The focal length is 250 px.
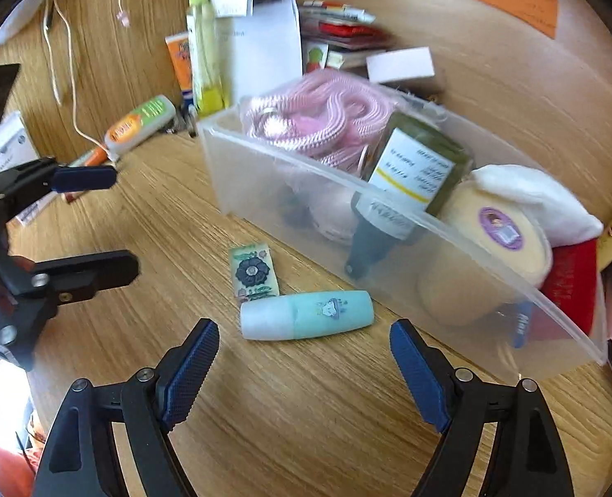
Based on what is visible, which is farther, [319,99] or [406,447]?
[319,99]

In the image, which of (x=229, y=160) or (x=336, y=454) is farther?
(x=229, y=160)

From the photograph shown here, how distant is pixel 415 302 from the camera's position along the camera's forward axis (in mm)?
121

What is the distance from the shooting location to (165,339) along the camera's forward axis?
126mm

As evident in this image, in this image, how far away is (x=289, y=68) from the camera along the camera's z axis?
214 millimetres

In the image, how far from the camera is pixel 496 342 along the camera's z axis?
9.6cm

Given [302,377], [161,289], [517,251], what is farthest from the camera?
[161,289]

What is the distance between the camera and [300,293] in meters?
0.14

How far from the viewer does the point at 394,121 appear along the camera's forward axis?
0.09 meters

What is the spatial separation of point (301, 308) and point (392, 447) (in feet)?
0.30

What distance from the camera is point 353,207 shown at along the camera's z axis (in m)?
0.10

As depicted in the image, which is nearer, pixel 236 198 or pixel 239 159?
pixel 239 159

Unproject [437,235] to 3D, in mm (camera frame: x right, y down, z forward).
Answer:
(48, -5, 83)

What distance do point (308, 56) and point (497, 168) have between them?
21.4 centimetres

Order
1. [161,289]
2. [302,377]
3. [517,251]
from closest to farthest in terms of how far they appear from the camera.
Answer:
[517,251]
[302,377]
[161,289]

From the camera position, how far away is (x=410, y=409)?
0.348ft

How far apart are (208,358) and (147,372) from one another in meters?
0.03

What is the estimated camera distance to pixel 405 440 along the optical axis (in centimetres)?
9.5

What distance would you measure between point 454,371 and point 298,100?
16.4 cm

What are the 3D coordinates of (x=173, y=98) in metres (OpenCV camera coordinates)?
(-0.215, -0.247, 0.322)

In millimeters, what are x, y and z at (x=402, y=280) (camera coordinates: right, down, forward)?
(47, 15, 117)

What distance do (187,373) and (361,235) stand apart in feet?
0.30
